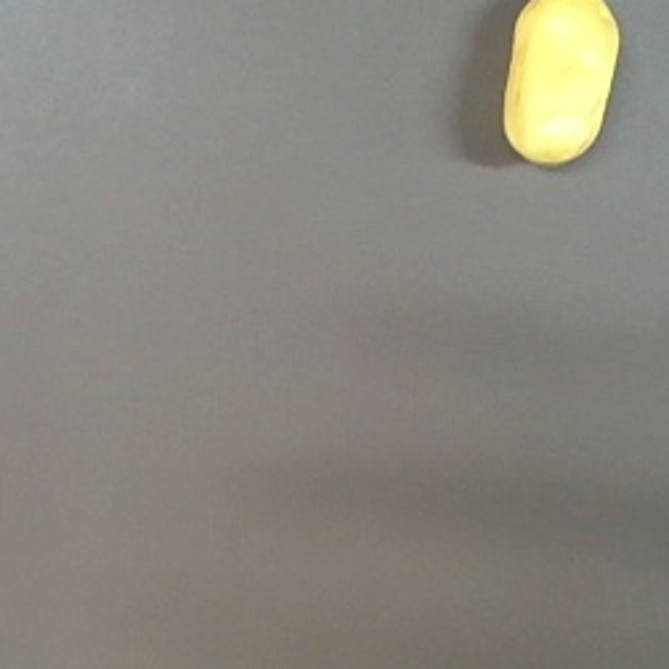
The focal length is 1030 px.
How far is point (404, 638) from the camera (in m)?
0.669
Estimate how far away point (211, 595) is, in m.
0.668
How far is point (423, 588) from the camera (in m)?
0.659
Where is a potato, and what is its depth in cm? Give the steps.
Pixel: (561, 75)
Edges: (508, 67), (613, 83)
Span in the image = sqrt((613 - 508)^2 + (83 - 67)^2) = 106 px
Actual span ≈ 5.4 cm
Depth = focal length * actual span / span in the image = 1030 * 5.4 / 106 = 52.5 cm
